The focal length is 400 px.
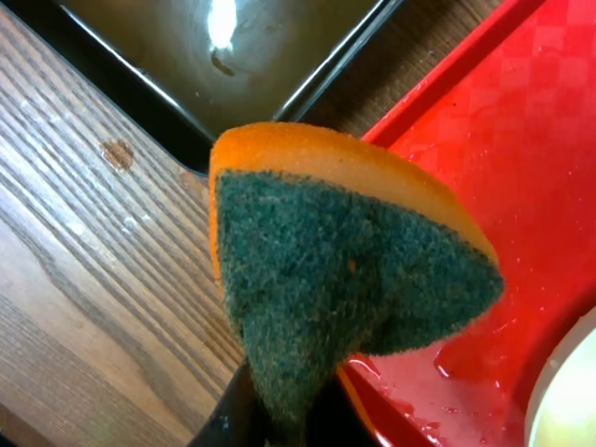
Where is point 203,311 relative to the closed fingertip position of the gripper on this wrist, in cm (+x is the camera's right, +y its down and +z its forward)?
(-4.9, 1.4, 12.3)

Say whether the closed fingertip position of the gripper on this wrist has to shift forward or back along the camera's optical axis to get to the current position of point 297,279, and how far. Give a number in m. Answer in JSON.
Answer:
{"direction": "back", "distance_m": 0.027}

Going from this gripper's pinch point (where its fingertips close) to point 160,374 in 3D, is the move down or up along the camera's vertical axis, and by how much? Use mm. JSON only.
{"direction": "down", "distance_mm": 53}

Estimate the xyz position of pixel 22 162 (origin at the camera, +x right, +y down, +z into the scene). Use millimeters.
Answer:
(-142, -32, 204)

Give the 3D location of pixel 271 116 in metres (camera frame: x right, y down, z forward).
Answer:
(-0.013, -0.050, 0.188)

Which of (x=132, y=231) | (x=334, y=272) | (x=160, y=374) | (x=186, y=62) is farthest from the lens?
(x=160, y=374)

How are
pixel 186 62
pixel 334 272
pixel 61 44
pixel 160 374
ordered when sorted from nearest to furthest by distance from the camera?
pixel 334 272 → pixel 61 44 → pixel 186 62 → pixel 160 374

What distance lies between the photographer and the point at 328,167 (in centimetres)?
7.0

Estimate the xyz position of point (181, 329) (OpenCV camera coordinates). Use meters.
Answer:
(-0.065, 0.059, 0.222)

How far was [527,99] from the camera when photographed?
182mm

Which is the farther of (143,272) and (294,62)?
(143,272)

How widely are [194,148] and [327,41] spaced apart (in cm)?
7.6

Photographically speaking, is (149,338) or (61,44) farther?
(149,338)

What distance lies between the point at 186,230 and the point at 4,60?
0.121 meters

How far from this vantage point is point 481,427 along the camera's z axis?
0.737ft

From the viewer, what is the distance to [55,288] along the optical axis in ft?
0.723

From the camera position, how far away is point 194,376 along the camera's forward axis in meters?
0.229

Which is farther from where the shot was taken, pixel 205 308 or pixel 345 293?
pixel 205 308

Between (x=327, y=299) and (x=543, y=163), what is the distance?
166mm

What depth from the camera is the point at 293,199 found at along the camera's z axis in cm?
6.6

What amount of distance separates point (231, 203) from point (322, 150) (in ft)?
0.062

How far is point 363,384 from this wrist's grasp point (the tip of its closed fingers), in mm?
143

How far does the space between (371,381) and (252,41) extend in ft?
0.604

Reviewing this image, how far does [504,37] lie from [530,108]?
1.31 inches

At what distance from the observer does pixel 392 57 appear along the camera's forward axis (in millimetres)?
181

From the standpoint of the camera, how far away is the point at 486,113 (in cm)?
18.4

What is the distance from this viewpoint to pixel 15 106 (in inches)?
7.74
